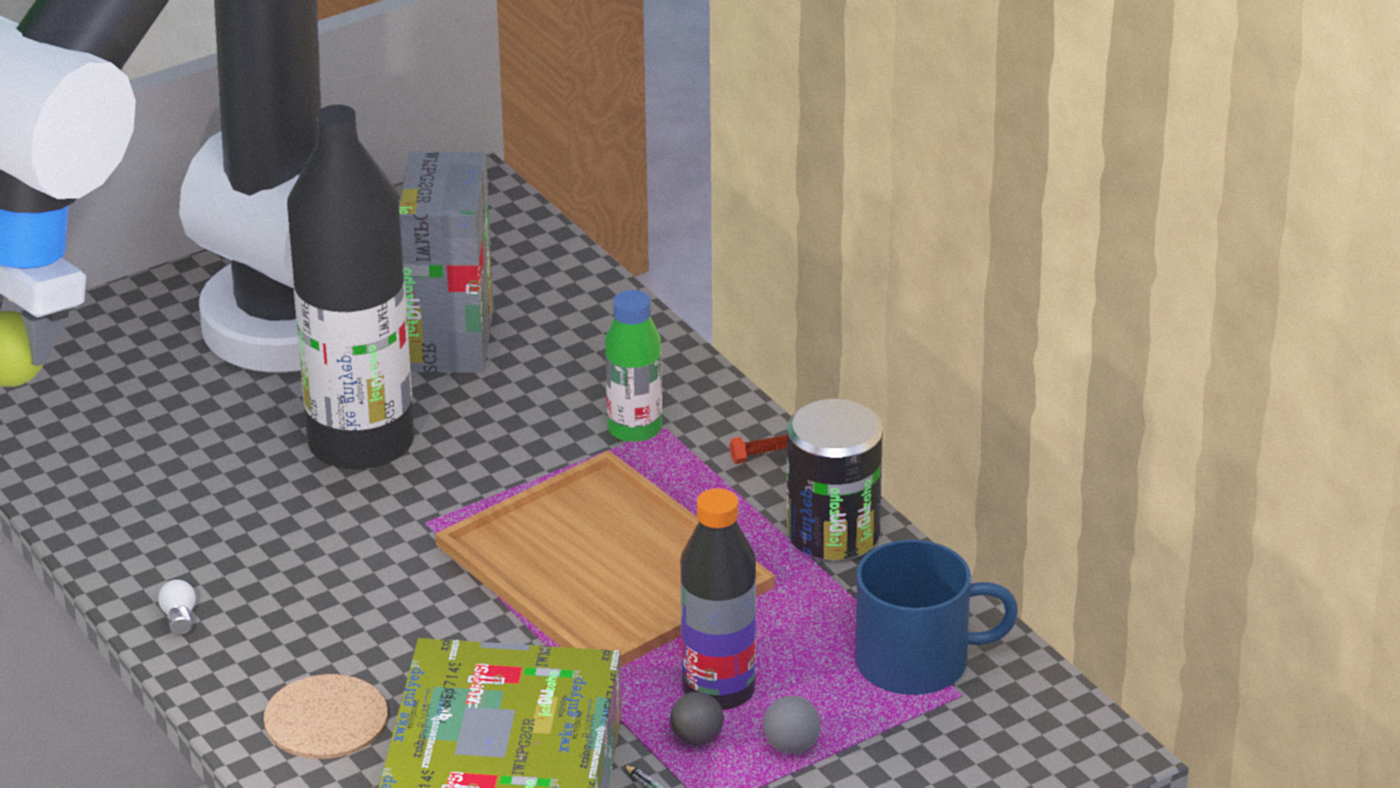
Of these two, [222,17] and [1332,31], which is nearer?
[1332,31]

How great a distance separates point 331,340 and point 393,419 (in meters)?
0.097

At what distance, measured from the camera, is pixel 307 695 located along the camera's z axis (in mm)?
2846

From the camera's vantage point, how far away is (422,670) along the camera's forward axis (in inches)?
109.16

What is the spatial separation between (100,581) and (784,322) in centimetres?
89.5

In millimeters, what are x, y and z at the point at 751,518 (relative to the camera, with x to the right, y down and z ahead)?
(41, 99, 3021)

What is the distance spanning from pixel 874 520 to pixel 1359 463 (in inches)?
14.84

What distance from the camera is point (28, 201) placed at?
286.7 cm

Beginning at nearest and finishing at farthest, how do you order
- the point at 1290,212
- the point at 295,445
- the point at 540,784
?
the point at 540,784 → the point at 1290,212 → the point at 295,445

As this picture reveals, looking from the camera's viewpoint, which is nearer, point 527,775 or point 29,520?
point 527,775

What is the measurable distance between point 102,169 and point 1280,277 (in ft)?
2.967

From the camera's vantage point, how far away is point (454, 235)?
3109 mm

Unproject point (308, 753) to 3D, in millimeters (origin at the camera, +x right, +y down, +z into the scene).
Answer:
(-289, 265, 2793)

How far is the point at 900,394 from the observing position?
11.448 feet

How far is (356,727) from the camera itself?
281.6cm

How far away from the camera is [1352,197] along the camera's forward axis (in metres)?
2.802

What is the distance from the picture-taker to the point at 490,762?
2690 millimetres
